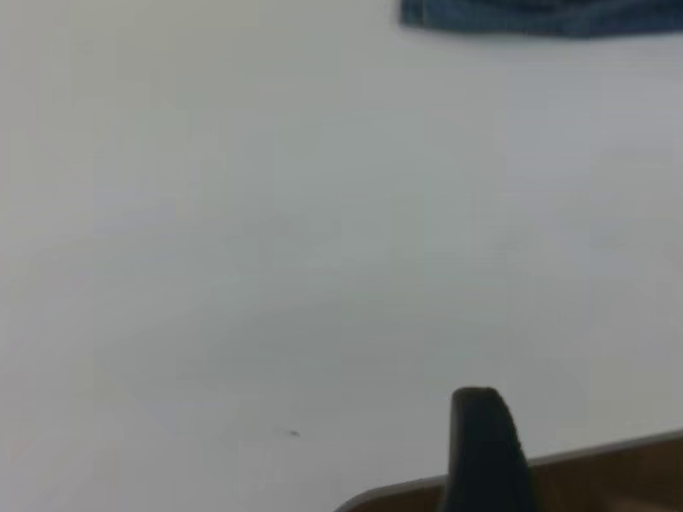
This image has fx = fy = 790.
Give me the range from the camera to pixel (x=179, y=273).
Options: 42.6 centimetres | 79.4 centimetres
42.6 centimetres
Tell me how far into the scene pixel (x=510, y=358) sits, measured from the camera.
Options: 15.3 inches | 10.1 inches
15.3 inches
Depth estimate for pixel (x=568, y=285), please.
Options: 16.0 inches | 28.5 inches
16.0 inches
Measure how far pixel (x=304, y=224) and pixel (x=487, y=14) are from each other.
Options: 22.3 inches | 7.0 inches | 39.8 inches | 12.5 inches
7.0 inches
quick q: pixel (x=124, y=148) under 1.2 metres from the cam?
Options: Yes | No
Yes
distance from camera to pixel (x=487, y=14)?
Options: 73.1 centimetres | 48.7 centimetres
48.7 centimetres
